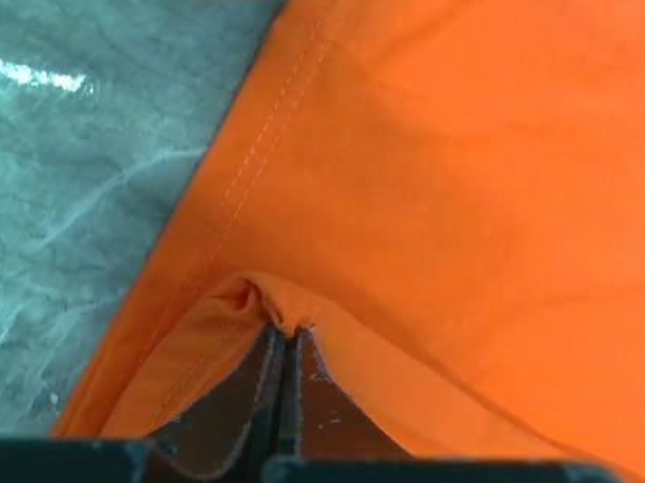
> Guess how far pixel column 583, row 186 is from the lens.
In this image, the depth of pixel column 583, row 186 is roughly 24.4 centimeters.
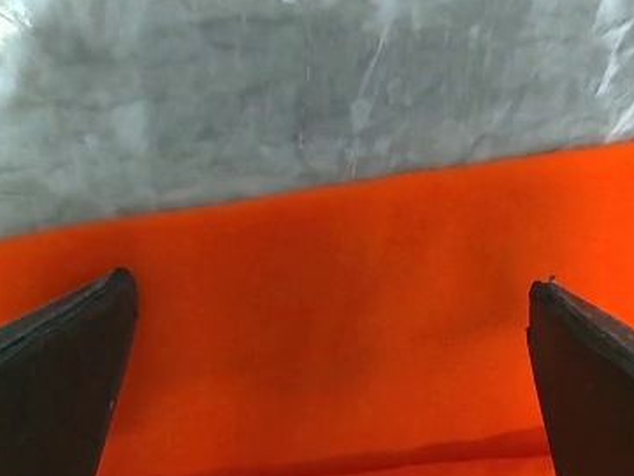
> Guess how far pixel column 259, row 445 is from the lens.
In this image, the depth of pixel column 259, row 445 is roughly 17.1 centimeters.
